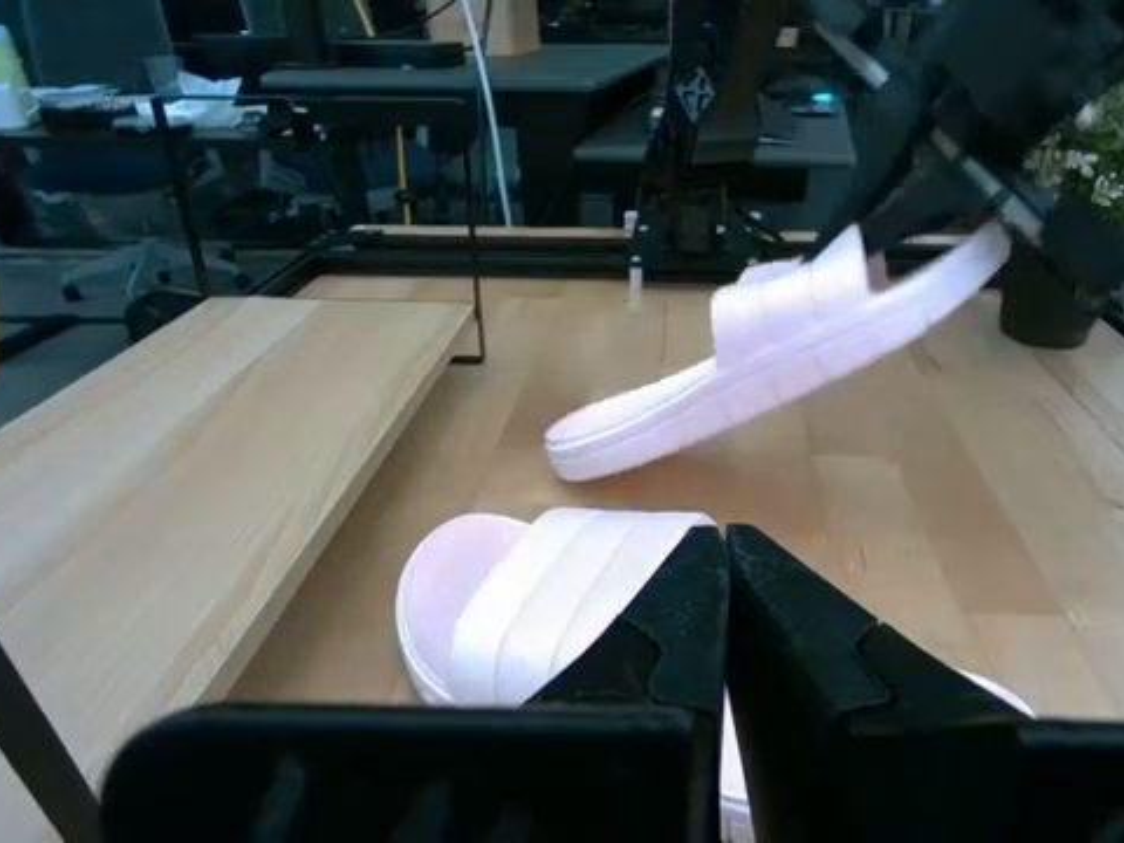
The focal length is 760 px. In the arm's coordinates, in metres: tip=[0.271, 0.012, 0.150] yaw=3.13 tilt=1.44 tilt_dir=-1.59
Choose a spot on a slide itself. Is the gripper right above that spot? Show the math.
Slide itself: at (816, 317)
Spot straight below the gripper: below the picture
Gap right in the picture: about 0.063 m
Gap up in the picture: about 0.229 m
Picture right, in the arm's axes = (cos(yaw), sin(yaw)) = (cos(3.13), sin(3.13)) = (-1.000, 0.012)
Picture up, in the arm's axes = (-sin(yaw), cos(yaw)) = (-0.012, -1.000)
Move = gap right * picture right + gap up * picture up = 0.063 * (-1.000, 0.012) + 0.229 * (-0.012, -1.000) = (-0.066, -0.228) m
Goal = tip + move = (0.271, 0.012) + (-0.066, -0.228) = (0.205, -0.216) m
Length of the move = sqrt((-0.066)^2 + (-0.228)^2) = 0.237 m
Lined up (within 0.02 m)? 0.237 >= 0.02, so no
